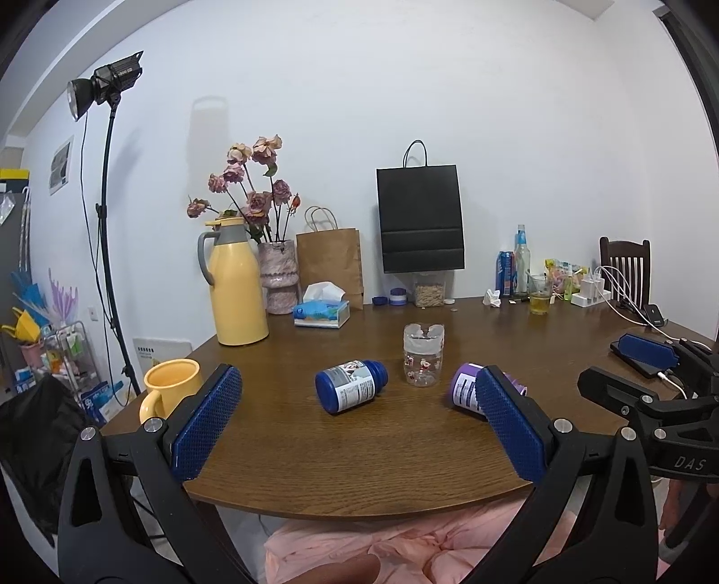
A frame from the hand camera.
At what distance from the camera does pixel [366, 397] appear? about 355 millimetres
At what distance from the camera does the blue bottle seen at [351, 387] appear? about 345 millimetres
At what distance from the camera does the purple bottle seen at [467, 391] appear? about 317 millimetres
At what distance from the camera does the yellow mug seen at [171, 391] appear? about 277 millimetres
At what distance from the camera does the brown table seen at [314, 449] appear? about 284 millimetres
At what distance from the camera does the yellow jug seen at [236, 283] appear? about 589 millimetres
